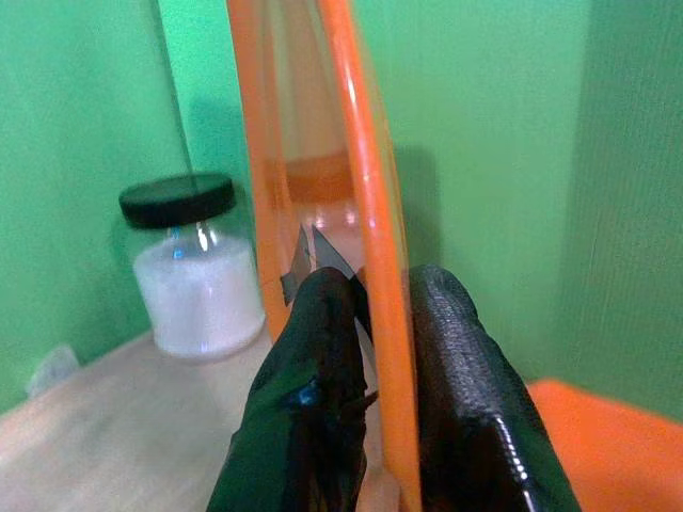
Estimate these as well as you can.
**Pixel (x=99, y=17) to pixel (x=481, y=334), how far?
A. 45.4 cm
B. 72.4 cm**
A. 45.4 cm

**i need the depth for pixel (x=146, y=468)
A. 29.2 cm
B. 13.9 cm**
A. 29.2 cm

**Is pixel (x=99, y=17) further back in the scene than pixel (x=481, y=334)?
A. No
B. Yes**
B. Yes

**What distance separates pixel (x=80, y=143) from the camera?
A. 38.6 cm
B. 137.8 cm
C. 73.0 cm
D. 20.5 cm**
A. 38.6 cm

**If I drew a straight line from pixel (x=158, y=22) to pixel (x=146, y=468), how long would it be?
A. 17.7 cm
B. 38.7 cm
C. 3.7 cm
D. 8.1 cm**
B. 38.7 cm

